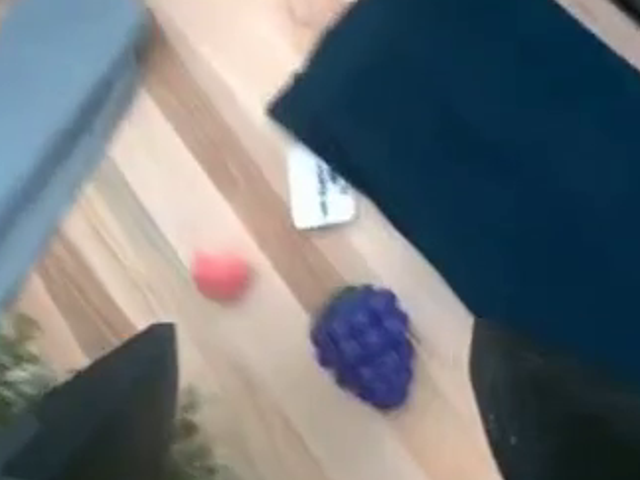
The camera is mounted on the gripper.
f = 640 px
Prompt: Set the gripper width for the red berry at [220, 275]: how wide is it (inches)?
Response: around 1.4 inches

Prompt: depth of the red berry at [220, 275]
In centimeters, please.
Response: around 35.8 centimeters

